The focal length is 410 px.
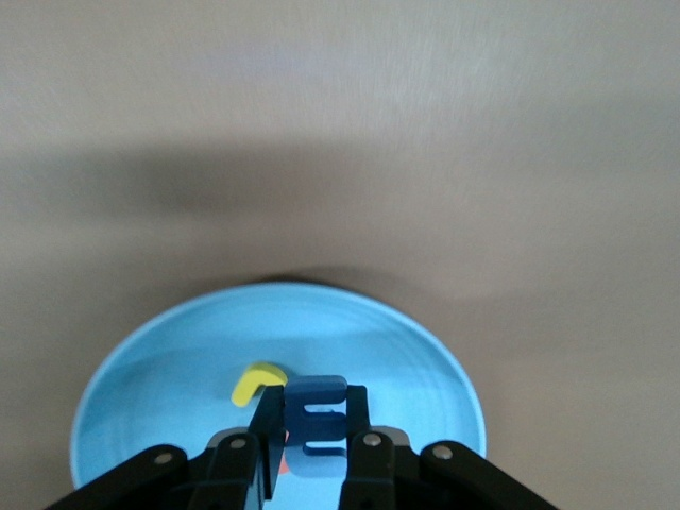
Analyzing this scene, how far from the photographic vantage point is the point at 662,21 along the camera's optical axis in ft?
0.552

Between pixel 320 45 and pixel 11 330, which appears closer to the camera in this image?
pixel 320 45

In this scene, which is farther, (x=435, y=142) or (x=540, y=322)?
(x=540, y=322)

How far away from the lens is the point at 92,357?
0.200 metres

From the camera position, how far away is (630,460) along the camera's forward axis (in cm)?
23.8

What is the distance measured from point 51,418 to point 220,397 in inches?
3.51

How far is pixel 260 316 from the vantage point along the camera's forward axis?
19.1 cm

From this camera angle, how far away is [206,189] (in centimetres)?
18.0

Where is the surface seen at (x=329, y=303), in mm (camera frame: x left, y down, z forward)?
(6, 21, 185)

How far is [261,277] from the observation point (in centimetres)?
19.3

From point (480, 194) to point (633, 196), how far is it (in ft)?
0.241

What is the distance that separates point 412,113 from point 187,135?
96 mm

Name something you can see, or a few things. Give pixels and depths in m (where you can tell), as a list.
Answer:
- dark blue letter [316,424]: 0.140 m
- yellow letter [259,383]

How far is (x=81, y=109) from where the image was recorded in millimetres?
167

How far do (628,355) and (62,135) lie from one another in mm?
291

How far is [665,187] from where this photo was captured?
190 mm

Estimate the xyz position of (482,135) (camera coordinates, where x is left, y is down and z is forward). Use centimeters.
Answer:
(-6.1, -5.3, 17.9)
